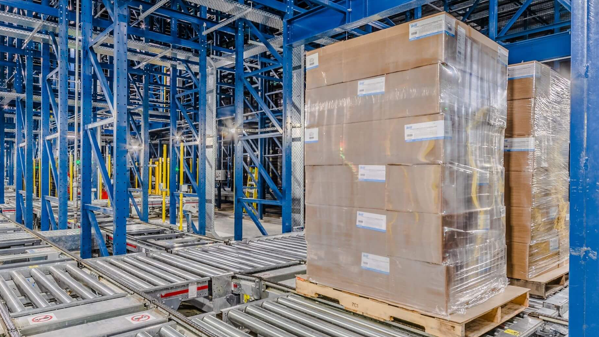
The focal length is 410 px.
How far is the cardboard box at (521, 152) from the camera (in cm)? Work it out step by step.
Edge pixels: (519, 137), (519, 171)
Real size ~ 28.1 cm
Apparent size = 171 - 137 = 34 px
Depth = focal length * real size / apparent size = 410 * 28.1 / 34 = 338.9 cm
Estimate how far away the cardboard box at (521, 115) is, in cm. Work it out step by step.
Edge pixels: (519, 99), (519, 136)
Real size ~ 31.1 cm
Apparent size = 136 - 99 = 37 px
Depth = focal length * real size / apparent size = 410 * 31.1 / 37 = 344.6 cm
